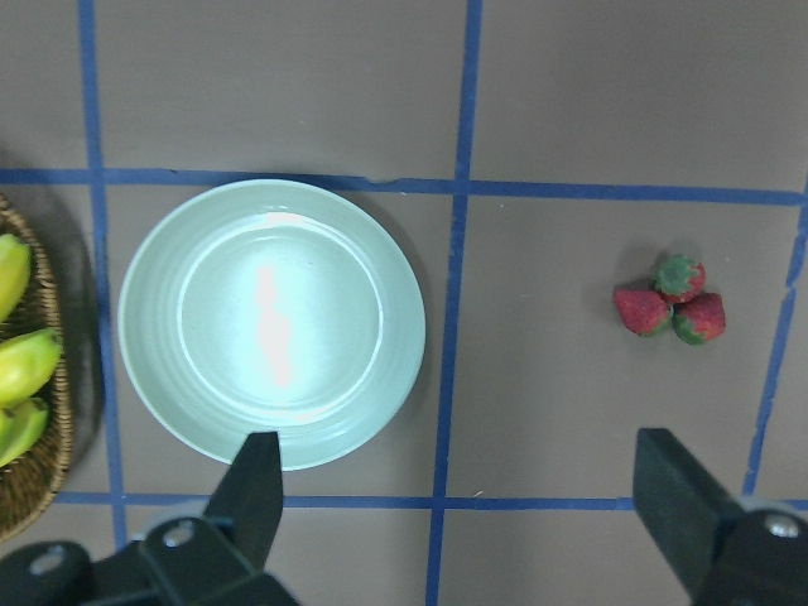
<question>You're trying to reach the basket located at (x=32, y=479). Move left or right? Return JSON.</question>
<answer>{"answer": "left"}</answer>
<question>You're trying to reach the plate located at (x=270, y=309). Move left or right? Return JSON.</question>
<answer>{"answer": "left"}</answer>
<question>How far ahead along the tool axis is the plate located at (x=270, y=309) from the TCP? [millimeters] Return JSON.</question>
<answer>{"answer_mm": 241}</answer>
